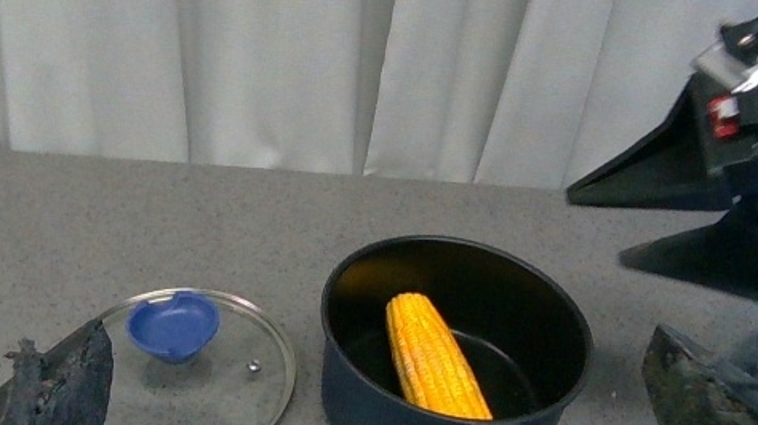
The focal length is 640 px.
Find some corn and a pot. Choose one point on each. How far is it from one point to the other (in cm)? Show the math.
Corn: at (437, 377), depth: about 38.9 cm
Pot: at (523, 336), depth: about 45.9 cm
Offset across the image: about 7.7 cm
Depth offset = 45.9 - 38.9 = 7.0 cm
Total distance = sqrt(offset across the image^2 + depth offset^2) = sqrt(7.7^2 + 7.0^2) = 10.4 cm
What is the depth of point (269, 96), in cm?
67.8
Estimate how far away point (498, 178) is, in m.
0.718
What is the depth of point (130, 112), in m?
0.688
